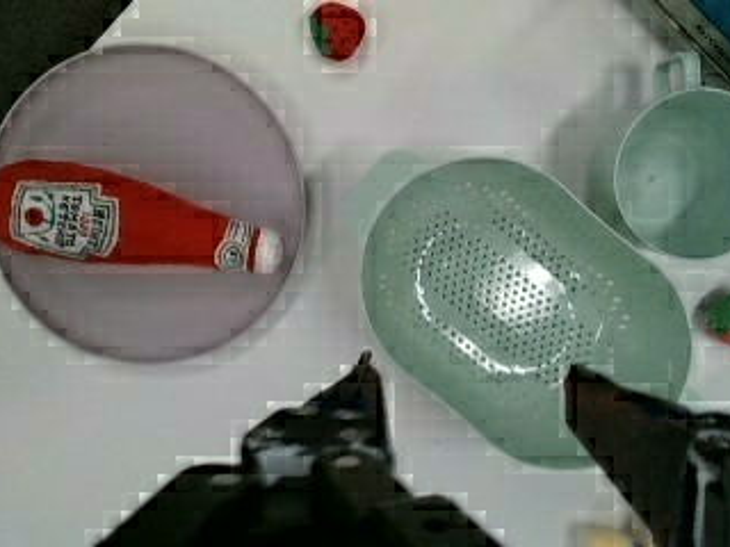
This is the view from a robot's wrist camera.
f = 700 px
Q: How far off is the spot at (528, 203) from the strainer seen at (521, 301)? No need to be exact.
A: roughly 8 cm
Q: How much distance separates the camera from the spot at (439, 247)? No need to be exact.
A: roughly 56 cm
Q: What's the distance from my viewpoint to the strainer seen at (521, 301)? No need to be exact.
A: roughly 56 cm
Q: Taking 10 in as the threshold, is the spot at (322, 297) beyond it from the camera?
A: yes
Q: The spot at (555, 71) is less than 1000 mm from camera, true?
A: yes
